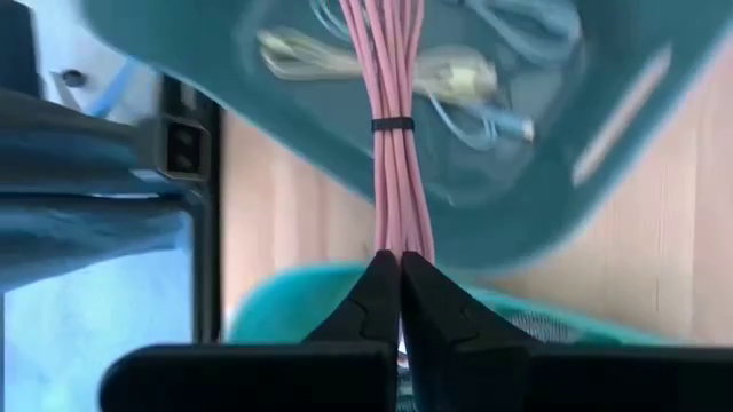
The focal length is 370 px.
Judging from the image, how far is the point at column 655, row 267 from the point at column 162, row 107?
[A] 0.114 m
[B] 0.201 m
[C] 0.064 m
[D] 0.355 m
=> D
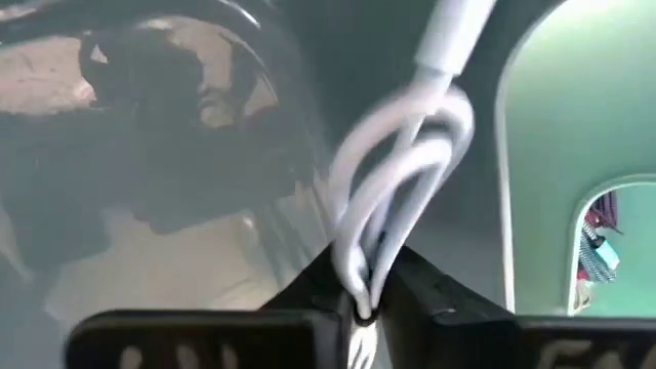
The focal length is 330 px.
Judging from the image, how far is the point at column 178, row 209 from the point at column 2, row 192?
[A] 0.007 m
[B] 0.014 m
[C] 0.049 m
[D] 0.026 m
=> C
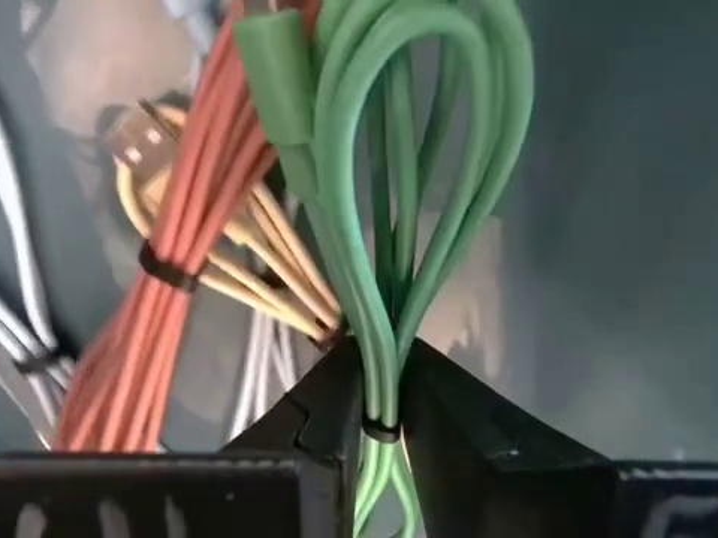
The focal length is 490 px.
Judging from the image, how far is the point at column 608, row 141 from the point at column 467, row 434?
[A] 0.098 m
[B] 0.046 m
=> A
